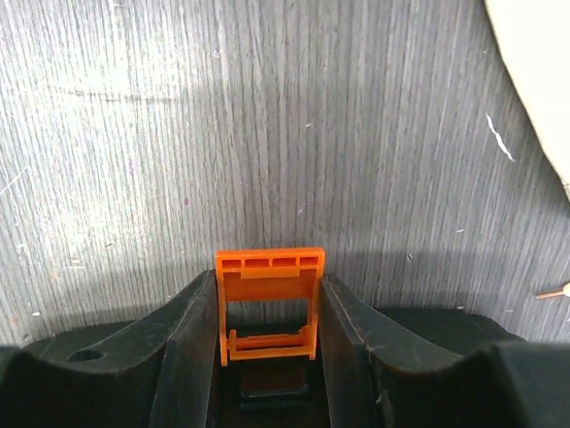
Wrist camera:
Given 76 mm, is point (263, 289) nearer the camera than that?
no
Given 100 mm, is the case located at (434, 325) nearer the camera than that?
no
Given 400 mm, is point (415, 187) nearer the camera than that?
yes
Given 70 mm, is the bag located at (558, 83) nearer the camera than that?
no
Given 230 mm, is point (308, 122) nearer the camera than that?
yes
